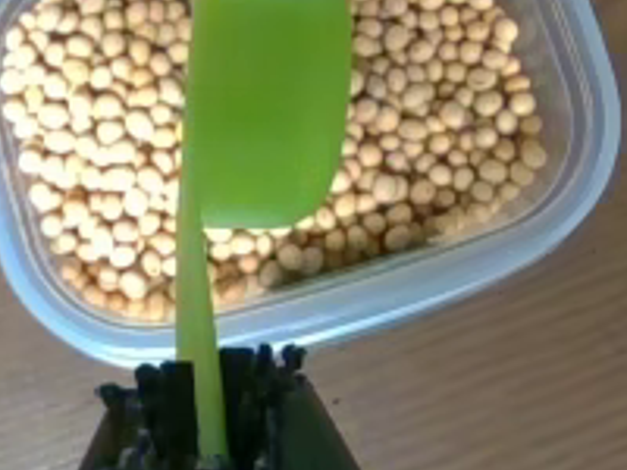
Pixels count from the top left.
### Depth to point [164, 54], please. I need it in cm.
around 26.8 centimetres

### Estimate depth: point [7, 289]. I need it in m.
around 0.315 metres

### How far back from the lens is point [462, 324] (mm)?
around 329 millimetres

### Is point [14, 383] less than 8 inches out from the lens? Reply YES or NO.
NO

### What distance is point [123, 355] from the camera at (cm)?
around 24.5 centimetres

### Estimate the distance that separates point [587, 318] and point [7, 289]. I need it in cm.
around 18.1 centimetres

